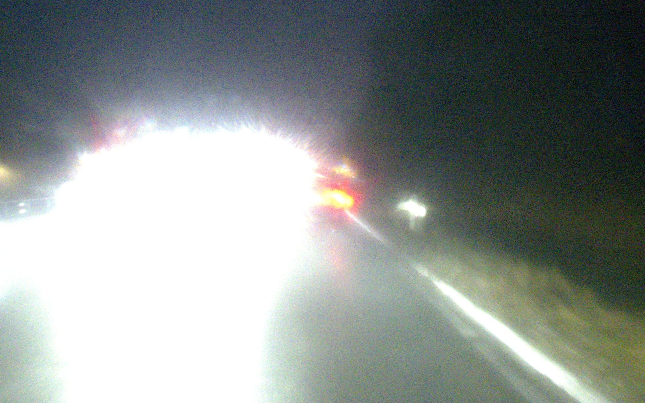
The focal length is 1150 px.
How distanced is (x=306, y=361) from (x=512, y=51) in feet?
96.6

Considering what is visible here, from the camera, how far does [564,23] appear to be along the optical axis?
36853mm

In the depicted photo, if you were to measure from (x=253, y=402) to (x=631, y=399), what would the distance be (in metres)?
2.41

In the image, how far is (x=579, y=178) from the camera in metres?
30.5

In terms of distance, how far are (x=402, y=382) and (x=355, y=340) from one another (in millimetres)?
2177

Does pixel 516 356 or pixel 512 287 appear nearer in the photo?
pixel 516 356

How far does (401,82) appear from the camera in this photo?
2284 inches

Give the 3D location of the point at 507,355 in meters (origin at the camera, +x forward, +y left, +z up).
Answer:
(9.77, -1.59, -1.33)

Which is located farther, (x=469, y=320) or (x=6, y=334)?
(x=469, y=320)

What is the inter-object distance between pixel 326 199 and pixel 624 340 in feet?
66.3

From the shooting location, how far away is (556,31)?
3670 cm

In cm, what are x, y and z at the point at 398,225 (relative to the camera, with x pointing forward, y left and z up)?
(2720, -185, -66)

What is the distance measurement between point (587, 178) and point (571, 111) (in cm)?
892

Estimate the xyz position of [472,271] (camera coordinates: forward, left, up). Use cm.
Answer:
(1494, -197, -96)

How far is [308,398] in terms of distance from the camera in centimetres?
756

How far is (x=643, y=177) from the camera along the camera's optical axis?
2463 cm

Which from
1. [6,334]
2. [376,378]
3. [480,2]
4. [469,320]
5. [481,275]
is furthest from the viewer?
[480,2]

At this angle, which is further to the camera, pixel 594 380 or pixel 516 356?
pixel 516 356

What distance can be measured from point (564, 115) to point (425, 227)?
37.3 feet

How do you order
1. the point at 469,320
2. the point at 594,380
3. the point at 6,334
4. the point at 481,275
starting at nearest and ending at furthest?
the point at 594,380, the point at 6,334, the point at 469,320, the point at 481,275

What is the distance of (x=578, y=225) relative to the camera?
96.2 ft

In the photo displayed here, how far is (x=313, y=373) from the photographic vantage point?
8768 millimetres

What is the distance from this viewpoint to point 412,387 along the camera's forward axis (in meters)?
8.10
